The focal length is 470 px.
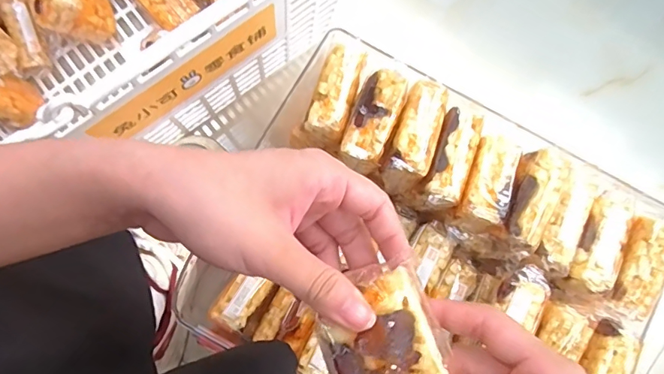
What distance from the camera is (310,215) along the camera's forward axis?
0.24 meters

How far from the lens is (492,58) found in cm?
56.1

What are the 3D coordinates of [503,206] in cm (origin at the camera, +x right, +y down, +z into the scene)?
(13.4, 1.5, 36.5)

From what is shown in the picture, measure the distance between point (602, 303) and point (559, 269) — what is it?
4.4 centimetres

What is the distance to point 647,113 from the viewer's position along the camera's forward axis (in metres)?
0.55

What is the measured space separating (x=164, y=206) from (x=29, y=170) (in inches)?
2.08

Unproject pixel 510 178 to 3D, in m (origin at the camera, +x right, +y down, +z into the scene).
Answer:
(0.141, -0.007, 0.369)

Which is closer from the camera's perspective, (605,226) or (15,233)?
(15,233)

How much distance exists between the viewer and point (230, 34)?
1.201ft

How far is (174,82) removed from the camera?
0.37m

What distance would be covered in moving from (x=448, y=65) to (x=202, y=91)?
0.29 metres

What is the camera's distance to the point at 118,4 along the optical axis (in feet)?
1.76

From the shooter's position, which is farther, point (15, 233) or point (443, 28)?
point (443, 28)

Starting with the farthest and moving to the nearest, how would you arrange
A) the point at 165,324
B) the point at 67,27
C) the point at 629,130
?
the point at 629,130, the point at 67,27, the point at 165,324

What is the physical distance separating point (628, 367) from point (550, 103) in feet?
1.02

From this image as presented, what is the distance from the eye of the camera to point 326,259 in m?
0.26

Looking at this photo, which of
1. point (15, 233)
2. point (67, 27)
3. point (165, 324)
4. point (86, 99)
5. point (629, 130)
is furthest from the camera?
point (629, 130)

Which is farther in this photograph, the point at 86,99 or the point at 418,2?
the point at 418,2

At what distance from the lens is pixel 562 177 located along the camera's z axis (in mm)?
367

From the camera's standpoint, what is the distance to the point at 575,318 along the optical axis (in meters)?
0.35

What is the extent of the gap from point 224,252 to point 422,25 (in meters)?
0.45

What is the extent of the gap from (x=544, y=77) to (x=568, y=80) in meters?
0.03

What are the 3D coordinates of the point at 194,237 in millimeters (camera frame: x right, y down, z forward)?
(-56, 21, 190)
